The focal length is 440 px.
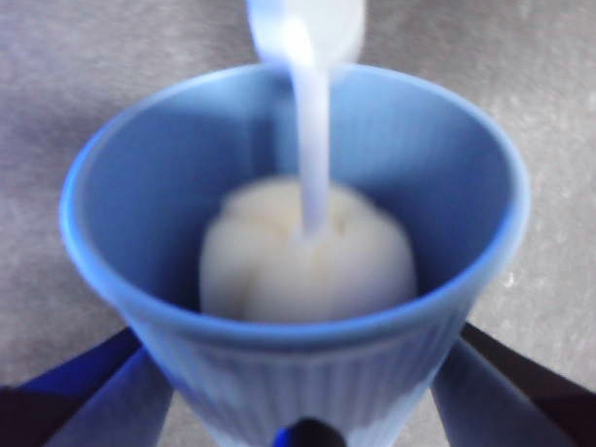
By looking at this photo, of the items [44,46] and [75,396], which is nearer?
[75,396]

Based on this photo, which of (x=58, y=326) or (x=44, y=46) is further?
(x=58, y=326)

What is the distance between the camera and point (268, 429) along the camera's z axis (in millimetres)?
75

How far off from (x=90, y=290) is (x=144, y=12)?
8.7cm

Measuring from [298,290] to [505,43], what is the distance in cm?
18.8

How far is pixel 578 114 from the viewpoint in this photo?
11.00 inches

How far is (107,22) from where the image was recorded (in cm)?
12.2

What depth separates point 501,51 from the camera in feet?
0.713

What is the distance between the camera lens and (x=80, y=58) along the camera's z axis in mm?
121

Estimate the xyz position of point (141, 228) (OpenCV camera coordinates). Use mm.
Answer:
(-33, 1, 94)

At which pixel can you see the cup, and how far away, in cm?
(297,379), 6.0 cm

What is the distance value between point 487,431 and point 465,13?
0.176 meters

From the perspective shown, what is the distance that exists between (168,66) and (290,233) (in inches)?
2.65

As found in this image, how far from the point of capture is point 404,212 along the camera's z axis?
11.2cm

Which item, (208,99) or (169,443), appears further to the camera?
(169,443)

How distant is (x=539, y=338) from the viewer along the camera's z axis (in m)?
0.363

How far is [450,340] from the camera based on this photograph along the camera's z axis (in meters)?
0.074

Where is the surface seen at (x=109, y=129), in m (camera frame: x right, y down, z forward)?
(-0.036, -0.018, 0.085)
